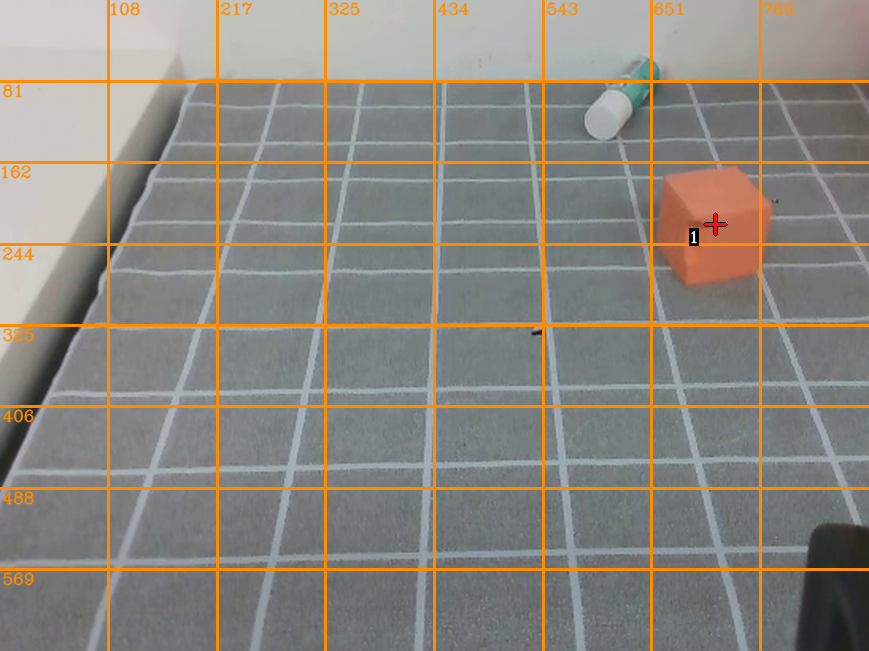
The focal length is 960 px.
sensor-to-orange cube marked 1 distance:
41.0 centimetres
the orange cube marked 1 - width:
5.0 centimetres
